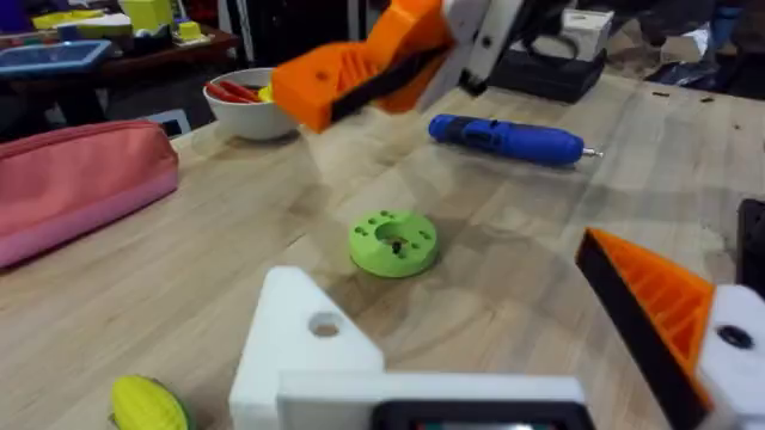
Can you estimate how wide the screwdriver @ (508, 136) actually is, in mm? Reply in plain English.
To grasp the screwdriver @ (508, 136), the gripper must open about 45 millimetres.
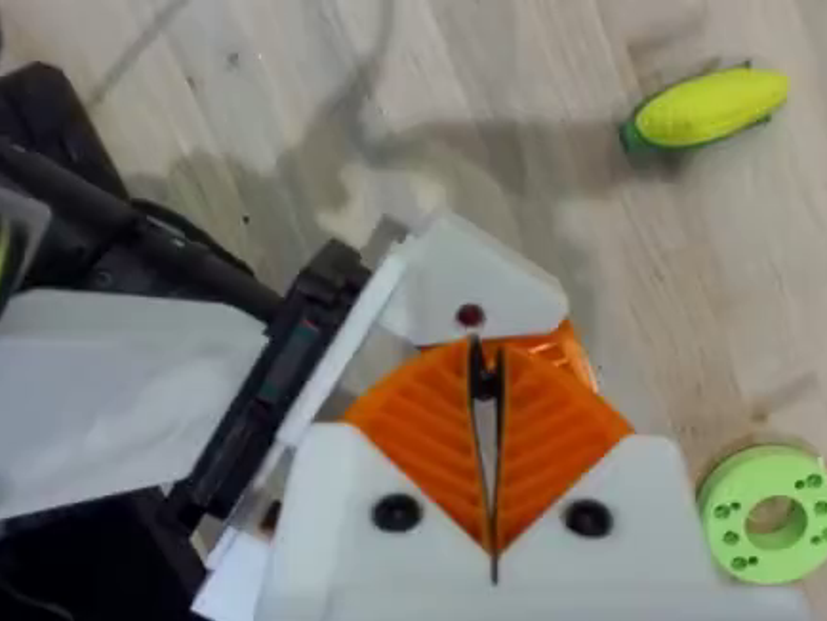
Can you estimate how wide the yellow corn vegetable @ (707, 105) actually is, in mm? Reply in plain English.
To grasp the yellow corn vegetable @ (707, 105), the gripper must open about 36 millimetres.
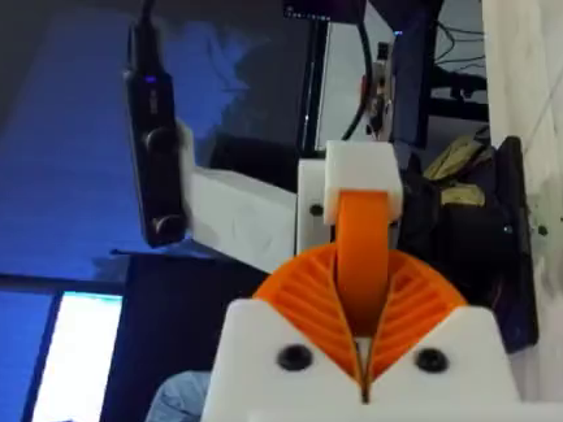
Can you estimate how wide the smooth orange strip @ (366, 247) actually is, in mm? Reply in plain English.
To grasp the smooth orange strip @ (366, 247), the gripper must open about 20 millimetres.
